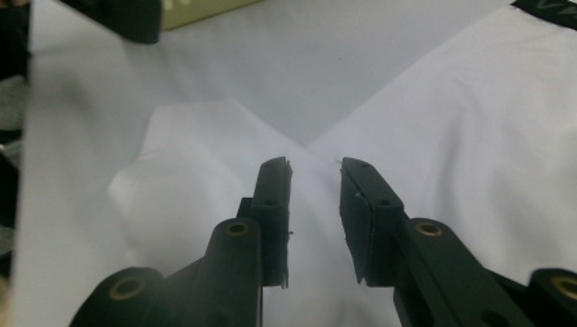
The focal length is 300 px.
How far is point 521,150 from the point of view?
0.167 m

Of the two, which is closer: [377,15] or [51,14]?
[377,15]

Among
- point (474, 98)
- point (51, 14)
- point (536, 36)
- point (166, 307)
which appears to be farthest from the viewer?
point (51, 14)

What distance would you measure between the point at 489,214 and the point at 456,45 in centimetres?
13.3

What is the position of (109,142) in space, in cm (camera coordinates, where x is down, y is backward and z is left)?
(-1.4, -19.6, 11.9)

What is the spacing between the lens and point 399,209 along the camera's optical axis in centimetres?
7.4

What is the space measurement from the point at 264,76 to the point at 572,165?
0.192 m

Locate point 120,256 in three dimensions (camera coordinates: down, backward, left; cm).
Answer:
(4.9, -15.5, 8.8)

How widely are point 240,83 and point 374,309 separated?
0.167m

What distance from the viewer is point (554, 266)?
0.135m

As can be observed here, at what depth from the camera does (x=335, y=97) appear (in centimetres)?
20.0

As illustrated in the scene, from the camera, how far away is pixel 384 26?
0.771 feet

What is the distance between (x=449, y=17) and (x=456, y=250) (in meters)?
0.238

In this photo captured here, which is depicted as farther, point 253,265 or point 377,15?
point 377,15

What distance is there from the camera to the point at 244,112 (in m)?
0.201

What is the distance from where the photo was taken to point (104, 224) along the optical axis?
0.542 ft

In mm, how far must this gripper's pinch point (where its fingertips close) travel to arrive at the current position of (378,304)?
68

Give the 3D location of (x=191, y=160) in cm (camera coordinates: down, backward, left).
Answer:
(-0.2, -18.4, 6.0)

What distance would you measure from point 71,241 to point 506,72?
29.0 centimetres

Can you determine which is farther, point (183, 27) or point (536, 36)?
point (183, 27)

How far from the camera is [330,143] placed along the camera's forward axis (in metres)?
0.182

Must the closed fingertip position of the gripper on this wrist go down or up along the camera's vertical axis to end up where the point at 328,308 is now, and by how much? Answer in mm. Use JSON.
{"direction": "down", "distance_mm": 58}

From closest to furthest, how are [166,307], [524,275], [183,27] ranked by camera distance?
1. [166,307]
2. [524,275]
3. [183,27]

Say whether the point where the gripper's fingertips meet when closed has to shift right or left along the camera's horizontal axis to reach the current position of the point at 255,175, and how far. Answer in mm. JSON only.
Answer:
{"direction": "left", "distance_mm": 28}

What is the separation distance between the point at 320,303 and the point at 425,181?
0.282 ft

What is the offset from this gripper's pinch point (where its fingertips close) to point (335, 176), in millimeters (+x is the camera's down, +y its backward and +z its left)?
(-1, -57, -18)

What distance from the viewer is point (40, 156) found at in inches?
7.68
